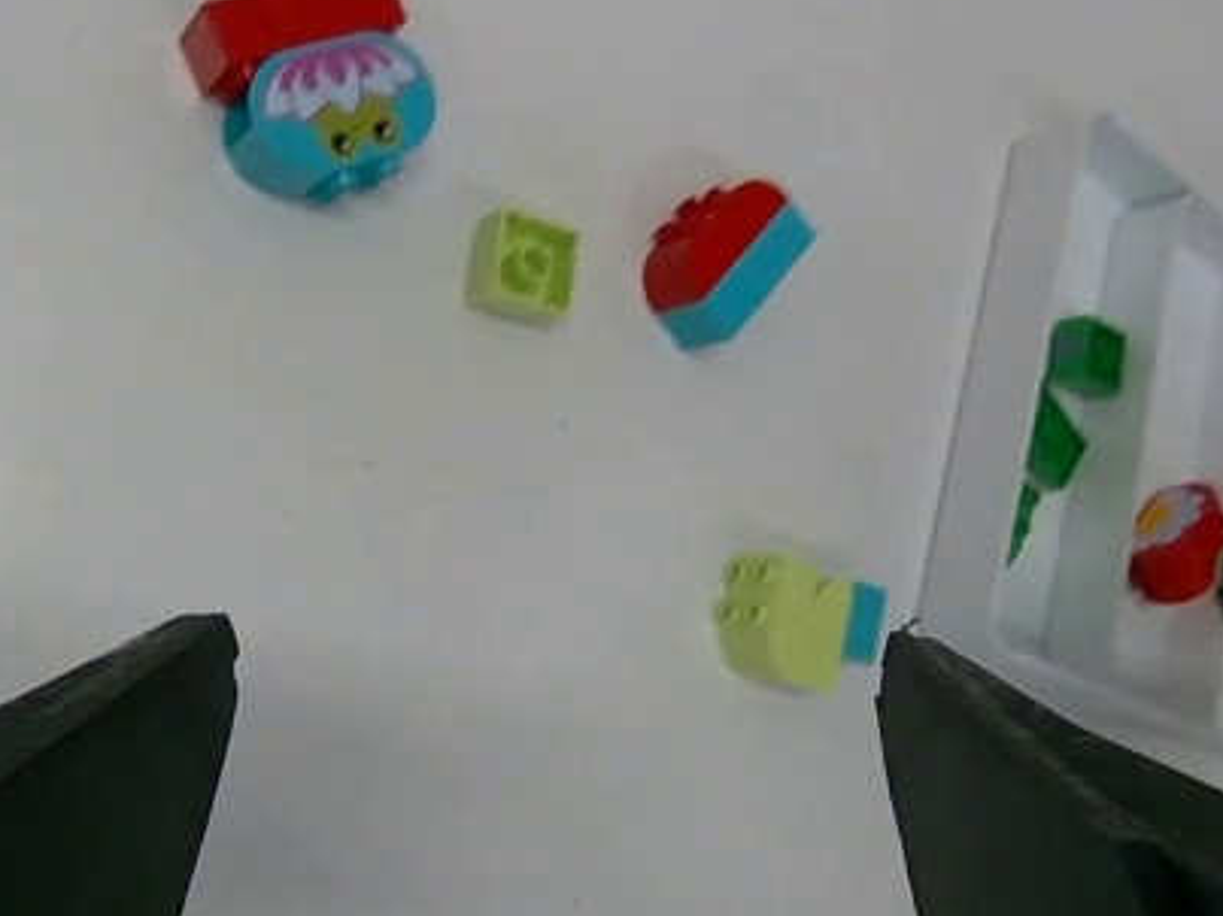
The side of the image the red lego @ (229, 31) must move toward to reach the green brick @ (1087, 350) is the right.
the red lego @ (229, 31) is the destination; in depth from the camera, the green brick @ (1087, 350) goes closer
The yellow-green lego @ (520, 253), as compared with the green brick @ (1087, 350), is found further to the left in the image.
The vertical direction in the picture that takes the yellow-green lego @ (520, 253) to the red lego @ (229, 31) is up.
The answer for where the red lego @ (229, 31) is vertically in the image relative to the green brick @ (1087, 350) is up.
